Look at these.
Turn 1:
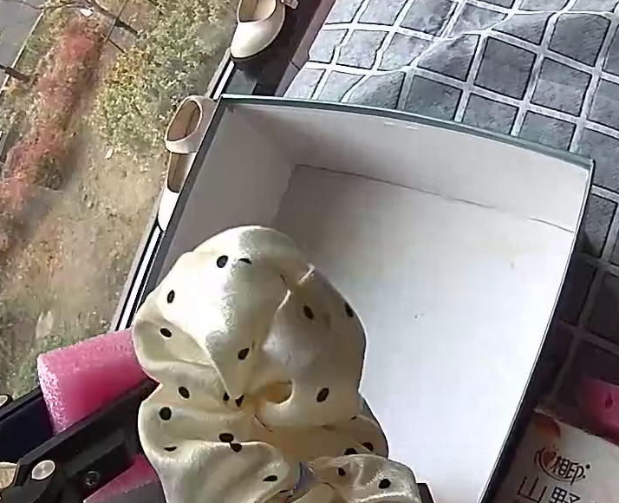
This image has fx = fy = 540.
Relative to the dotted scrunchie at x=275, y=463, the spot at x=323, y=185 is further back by 28 cm.
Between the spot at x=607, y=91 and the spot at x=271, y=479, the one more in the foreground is the spot at x=271, y=479.
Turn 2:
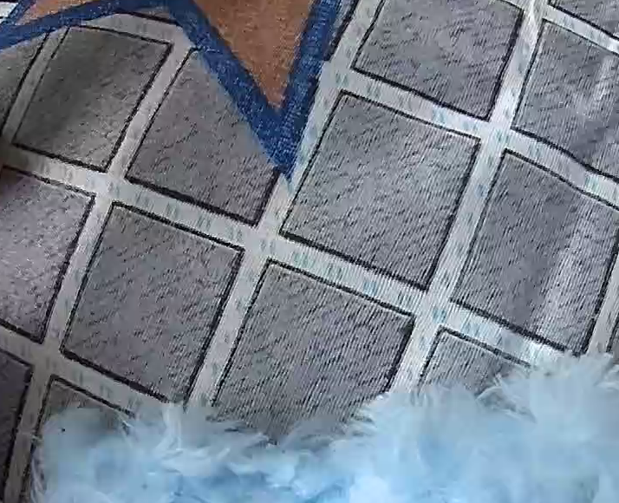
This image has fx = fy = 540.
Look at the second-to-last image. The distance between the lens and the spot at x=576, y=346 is 27 cm.
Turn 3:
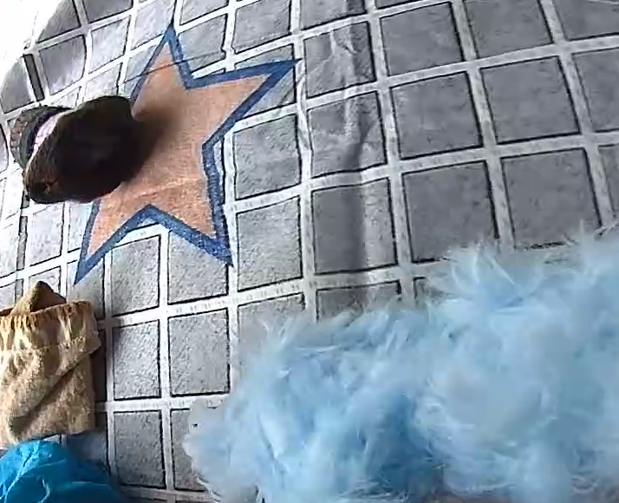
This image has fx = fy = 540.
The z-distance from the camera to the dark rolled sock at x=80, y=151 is 25 cm.
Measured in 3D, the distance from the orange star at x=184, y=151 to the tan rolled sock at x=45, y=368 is 13 cm.
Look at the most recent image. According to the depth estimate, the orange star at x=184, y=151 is 27 cm from the camera.
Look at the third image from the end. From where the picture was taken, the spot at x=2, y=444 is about 14 cm away.
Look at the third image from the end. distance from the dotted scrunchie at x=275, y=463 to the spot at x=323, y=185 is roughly 30 cm
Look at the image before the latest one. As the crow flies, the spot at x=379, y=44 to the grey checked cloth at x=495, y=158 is 4 cm.
